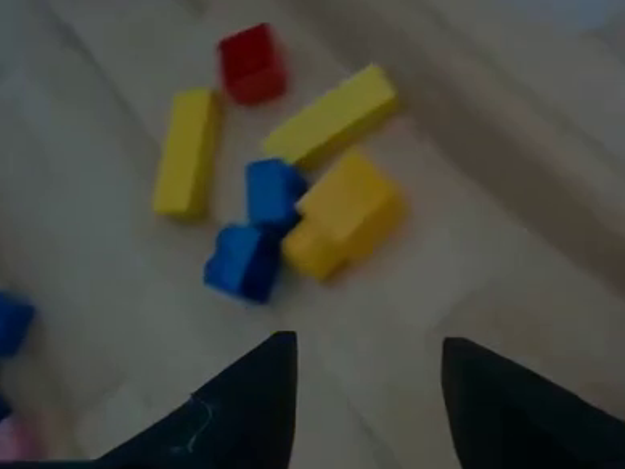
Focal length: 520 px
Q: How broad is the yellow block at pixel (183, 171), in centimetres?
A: 2.8 cm
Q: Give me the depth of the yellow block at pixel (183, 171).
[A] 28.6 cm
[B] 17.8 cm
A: A
